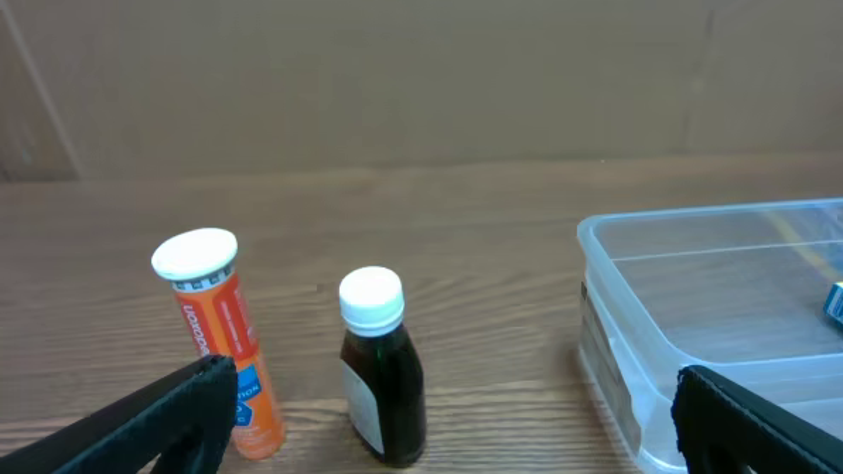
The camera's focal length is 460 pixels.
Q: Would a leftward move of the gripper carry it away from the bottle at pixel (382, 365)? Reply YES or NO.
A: NO
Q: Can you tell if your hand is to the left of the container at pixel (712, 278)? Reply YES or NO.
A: YES
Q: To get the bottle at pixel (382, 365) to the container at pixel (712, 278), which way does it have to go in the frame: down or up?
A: up
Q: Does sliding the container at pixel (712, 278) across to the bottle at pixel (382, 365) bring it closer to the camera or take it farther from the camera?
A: closer
